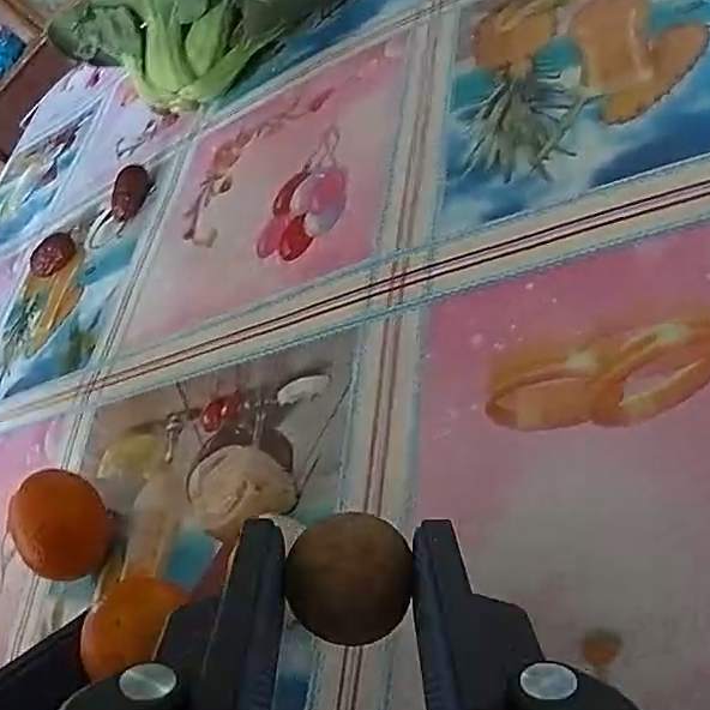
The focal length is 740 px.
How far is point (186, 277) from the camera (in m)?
0.283
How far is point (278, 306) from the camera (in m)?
0.232
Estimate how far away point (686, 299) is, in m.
0.144
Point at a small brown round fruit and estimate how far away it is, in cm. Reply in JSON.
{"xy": [350, 577], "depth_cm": 11.4}
